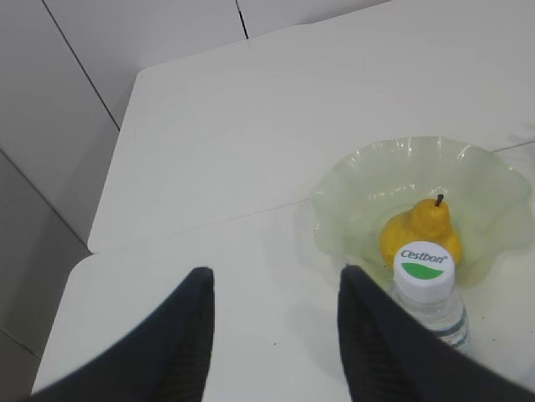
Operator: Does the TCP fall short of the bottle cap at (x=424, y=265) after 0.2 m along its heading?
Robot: No.
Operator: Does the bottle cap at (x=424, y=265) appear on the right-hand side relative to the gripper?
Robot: Yes.
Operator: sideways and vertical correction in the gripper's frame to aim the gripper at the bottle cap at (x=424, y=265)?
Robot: Right by 0.083 m / down by 0.049 m.
